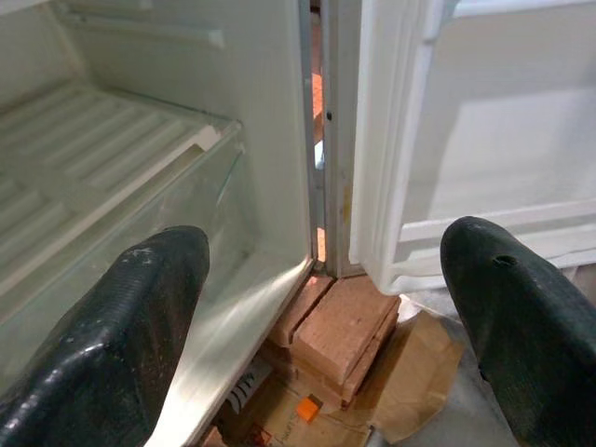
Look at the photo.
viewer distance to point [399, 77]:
30.4 centimetres.
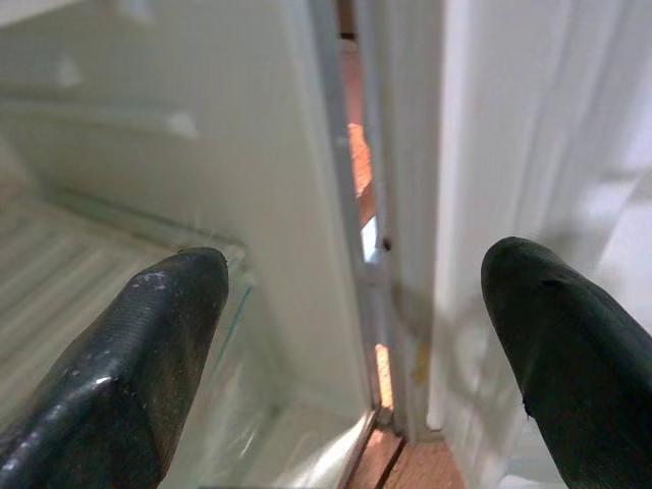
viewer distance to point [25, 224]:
33.7 centimetres.
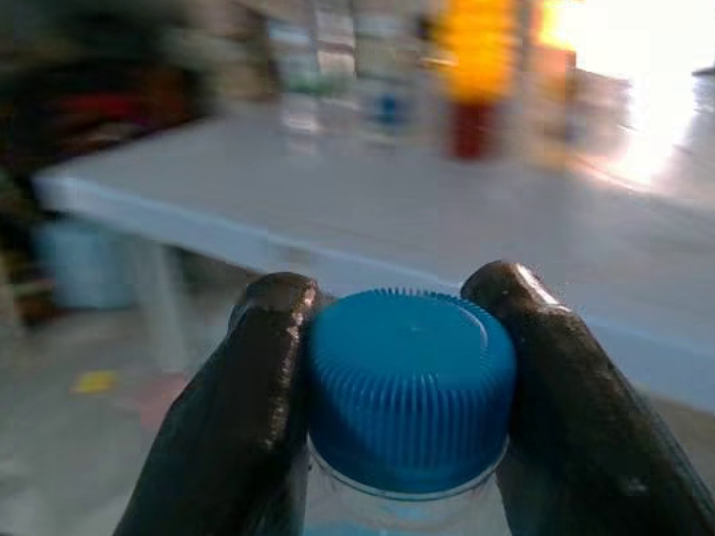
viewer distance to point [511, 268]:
8.9 centimetres.
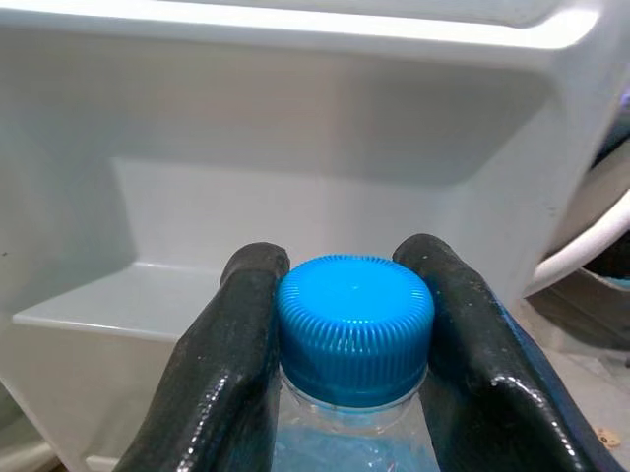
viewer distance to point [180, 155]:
25.5 centimetres.
